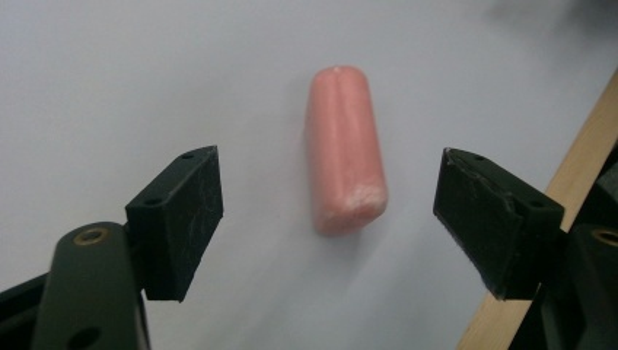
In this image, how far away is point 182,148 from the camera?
193 mm

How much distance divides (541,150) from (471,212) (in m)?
0.171

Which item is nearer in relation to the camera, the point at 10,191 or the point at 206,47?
the point at 10,191

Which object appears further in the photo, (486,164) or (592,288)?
(486,164)

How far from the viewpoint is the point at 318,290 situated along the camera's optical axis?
6.70 inches

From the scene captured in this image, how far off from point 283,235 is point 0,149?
6.84 inches

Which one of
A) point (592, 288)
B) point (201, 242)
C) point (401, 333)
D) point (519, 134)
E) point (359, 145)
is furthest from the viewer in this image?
point (519, 134)

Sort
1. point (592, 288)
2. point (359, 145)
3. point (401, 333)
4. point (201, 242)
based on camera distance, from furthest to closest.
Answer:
1. point (401, 333)
2. point (359, 145)
3. point (201, 242)
4. point (592, 288)

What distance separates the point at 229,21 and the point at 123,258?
0.692ft

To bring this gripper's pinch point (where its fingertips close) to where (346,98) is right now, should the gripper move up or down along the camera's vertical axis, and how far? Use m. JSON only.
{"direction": "up", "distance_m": 0.033}

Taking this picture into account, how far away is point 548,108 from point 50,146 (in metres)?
0.333

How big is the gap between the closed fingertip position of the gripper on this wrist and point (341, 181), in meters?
0.033

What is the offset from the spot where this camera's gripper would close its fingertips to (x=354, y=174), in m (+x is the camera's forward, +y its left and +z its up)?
(0.031, -0.015, -0.004)

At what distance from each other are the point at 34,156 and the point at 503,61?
1.063 ft

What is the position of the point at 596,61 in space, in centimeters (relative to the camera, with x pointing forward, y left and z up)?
(24.8, -22.7, 8.9)

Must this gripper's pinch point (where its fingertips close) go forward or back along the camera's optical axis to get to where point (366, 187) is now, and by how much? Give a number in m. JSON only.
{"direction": "forward", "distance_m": 0.029}

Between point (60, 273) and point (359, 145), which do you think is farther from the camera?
point (359, 145)

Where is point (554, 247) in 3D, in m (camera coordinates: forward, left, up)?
(0.072, -0.057, -0.017)

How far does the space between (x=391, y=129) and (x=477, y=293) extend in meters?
0.110

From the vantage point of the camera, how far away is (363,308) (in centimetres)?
16.9

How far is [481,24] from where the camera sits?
0.251 meters

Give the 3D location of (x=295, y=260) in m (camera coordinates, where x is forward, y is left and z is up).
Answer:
(0.175, 0.008, -0.047)

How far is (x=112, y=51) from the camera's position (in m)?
0.215

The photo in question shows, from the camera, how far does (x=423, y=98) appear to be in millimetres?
221

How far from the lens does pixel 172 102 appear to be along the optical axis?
0.204m

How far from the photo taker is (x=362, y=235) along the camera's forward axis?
0.600ft

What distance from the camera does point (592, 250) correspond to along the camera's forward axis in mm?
64
